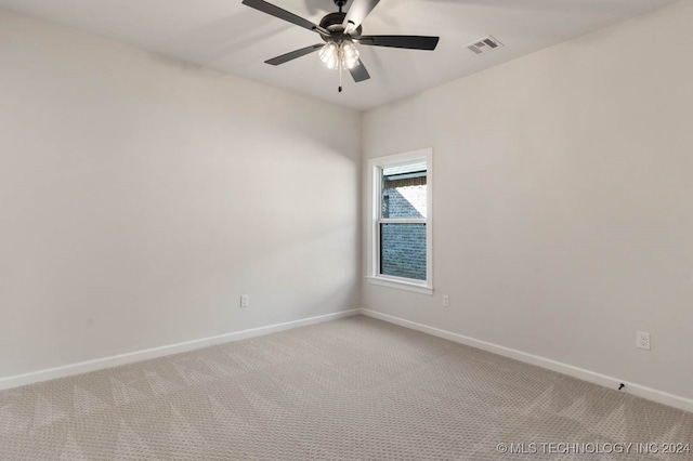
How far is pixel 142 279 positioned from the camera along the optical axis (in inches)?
124

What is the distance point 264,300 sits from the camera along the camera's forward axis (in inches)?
155

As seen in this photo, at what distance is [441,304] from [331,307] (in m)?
1.40

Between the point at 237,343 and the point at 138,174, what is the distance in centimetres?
185

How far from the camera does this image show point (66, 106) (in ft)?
9.16

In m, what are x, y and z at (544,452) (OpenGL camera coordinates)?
(1.05, -1.18, -1.90)

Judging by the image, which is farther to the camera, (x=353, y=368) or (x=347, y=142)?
(x=347, y=142)

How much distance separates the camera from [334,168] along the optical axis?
4.56 meters

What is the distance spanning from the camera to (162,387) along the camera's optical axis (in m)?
2.61

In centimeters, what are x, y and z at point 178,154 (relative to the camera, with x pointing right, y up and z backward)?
(-158, 71, -335)

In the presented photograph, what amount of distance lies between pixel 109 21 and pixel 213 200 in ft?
5.30

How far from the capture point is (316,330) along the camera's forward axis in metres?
4.05

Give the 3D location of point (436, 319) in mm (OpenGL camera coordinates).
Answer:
(986, -974, -3898)

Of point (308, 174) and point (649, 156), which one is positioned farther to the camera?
point (308, 174)

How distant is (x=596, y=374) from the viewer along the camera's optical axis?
2738mm

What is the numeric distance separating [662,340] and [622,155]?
4.36 feet

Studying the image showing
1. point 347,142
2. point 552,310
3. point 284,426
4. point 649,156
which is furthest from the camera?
point 347,142

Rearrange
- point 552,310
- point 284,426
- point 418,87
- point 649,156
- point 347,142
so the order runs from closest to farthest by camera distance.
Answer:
1. point 284,426
2. point 649,156
3. point 552,310
4. point 418,87
5. point 347,142

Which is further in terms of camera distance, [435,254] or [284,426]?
[435,254]

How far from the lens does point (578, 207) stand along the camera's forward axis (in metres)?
2.85

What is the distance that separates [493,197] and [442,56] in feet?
4.51

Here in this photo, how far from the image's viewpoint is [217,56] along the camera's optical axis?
10.7ft

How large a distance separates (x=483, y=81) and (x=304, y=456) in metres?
3.45
